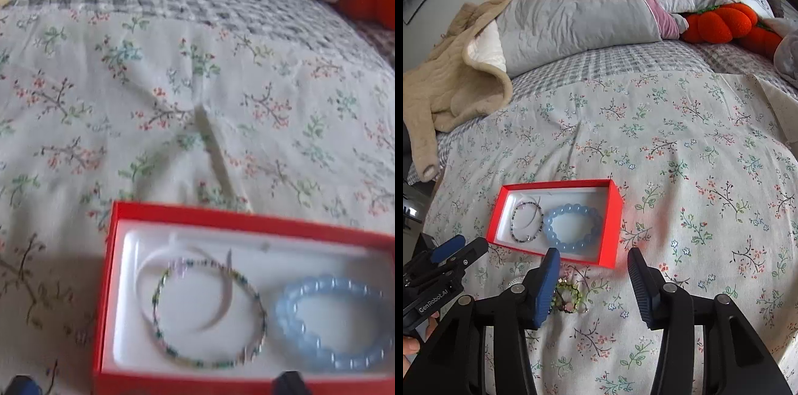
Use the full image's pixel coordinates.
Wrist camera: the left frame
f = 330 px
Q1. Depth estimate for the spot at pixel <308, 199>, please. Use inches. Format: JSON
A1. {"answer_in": 12.2}

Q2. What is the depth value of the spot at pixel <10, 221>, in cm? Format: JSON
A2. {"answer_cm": 24.0}

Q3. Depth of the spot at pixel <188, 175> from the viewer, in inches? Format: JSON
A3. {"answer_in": 12.0}

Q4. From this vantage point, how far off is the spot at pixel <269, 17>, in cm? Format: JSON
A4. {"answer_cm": 51.4}

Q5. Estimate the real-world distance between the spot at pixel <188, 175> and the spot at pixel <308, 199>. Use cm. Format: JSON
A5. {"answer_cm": 9.8}

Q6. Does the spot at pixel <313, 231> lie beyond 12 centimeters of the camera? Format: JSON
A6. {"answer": true}

